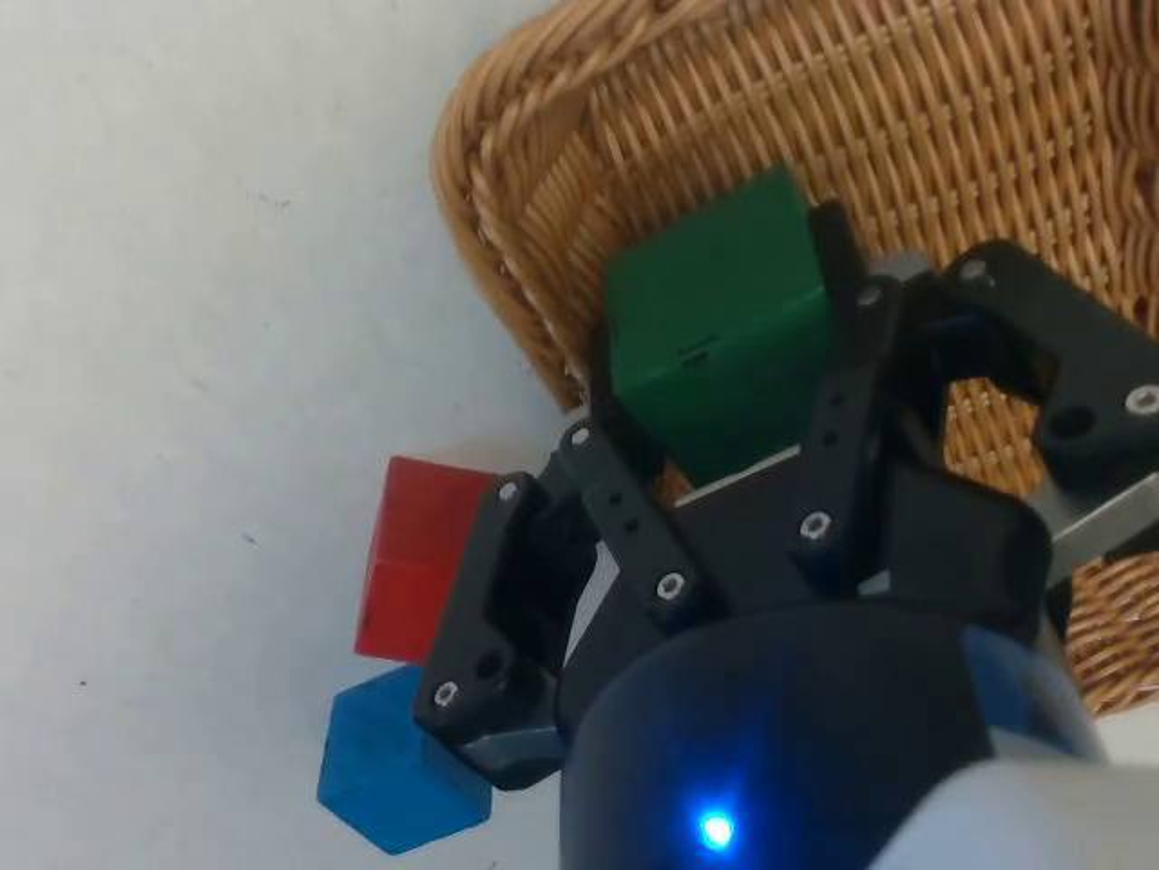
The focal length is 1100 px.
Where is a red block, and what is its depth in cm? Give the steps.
Pixel: (428, 508)
Edges: (400, 661), (443, 466)
Size in the image = √((443 - 400)² + (661 - 466)²) = 200 px
Actual size ≈ 6.8 cm
Distance = focal length · actual size / size in the image = 1100 · 6.8 / 200 = 37.4 cm
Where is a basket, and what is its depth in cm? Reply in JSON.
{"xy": [964, 122], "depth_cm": 29.4}
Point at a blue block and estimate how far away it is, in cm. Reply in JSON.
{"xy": [392, 783], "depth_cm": 42.0}
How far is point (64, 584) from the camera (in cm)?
41.6
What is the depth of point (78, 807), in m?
0.510
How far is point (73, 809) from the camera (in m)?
0.511
